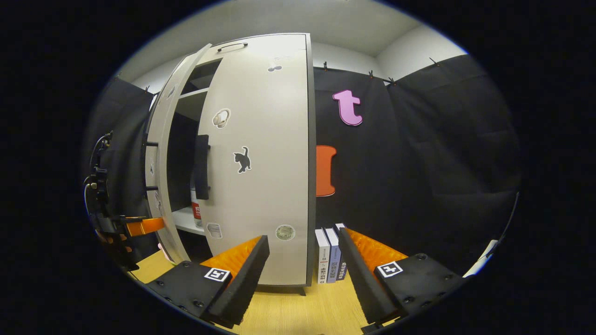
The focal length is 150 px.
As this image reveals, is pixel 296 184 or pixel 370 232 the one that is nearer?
pixel 296 184

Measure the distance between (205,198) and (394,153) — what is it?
1022mm

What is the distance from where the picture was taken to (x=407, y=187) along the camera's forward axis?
0.78 m

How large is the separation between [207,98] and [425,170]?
1.07m

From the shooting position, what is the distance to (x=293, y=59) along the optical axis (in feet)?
1.00

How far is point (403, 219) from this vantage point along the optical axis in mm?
769

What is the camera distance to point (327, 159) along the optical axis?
0.84 meters

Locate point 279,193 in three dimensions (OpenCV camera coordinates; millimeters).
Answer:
(-40, 53, 307)

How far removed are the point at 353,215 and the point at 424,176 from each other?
0.53 meters

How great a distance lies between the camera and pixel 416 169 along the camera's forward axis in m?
0.72

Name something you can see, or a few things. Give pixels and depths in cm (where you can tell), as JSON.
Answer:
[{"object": "cabinet", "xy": [260, 158], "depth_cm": 29.5}, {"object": "wooden counter", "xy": [298, 311]}, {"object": "bottle", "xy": [196, 208], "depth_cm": 30.3}]

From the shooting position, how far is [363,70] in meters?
0.89

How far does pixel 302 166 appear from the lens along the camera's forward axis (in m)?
0.32

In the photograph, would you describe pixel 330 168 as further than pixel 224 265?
Yes

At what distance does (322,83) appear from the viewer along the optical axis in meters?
0.85

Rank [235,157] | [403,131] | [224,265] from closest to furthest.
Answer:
[224,265]
[235,157]
[403,131]

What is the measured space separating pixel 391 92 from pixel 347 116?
0.52m

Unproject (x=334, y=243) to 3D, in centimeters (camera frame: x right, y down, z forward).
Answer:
(12.2, 28.1, 44.9)
